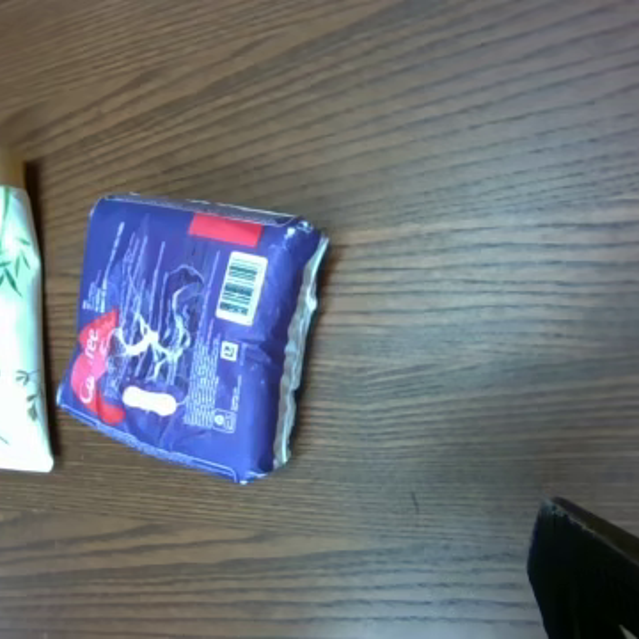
**How far ahead along the tool axis is the barcode from the TCP? I need it in m. Just the number.**
0.186

**how far sideways is the barcode from the tool tip
I need it in m.**
0.004 left

